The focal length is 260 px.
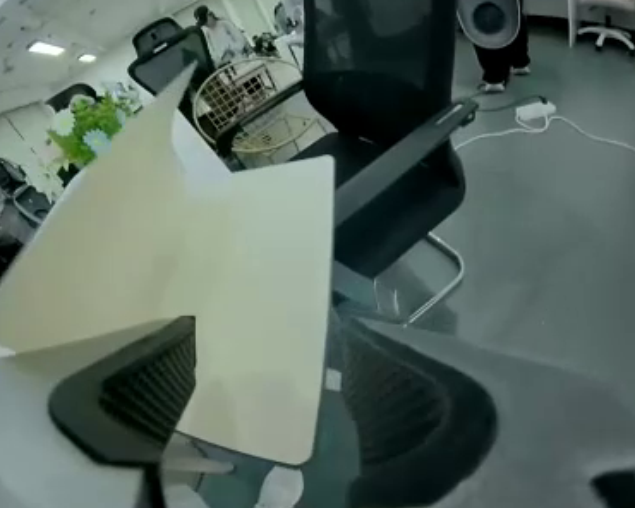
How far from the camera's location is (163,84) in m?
1.154

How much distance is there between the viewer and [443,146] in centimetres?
43.6

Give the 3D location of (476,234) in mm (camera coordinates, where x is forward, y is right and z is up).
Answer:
(911, 583, 50)

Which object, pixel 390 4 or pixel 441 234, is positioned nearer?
pixel 390 4

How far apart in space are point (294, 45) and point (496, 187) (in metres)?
2.617

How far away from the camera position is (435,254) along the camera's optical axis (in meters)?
0.921

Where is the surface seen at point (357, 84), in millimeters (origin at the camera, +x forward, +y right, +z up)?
(500, 104, 369)

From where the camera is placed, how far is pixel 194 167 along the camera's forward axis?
1.029 feet

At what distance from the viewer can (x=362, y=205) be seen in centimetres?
29.0

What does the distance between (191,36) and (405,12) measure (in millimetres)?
1377

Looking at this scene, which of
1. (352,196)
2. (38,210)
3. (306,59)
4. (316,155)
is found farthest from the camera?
(38,210)

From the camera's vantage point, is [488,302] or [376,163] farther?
[488,302]

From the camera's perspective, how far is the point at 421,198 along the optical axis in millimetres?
525

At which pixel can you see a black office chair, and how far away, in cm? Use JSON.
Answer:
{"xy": [399, 69], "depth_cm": 38.5}

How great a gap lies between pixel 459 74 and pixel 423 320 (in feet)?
6.145

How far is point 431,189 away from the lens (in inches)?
20.64

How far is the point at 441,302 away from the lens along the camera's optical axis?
827mm

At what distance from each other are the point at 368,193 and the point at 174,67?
1563 mm
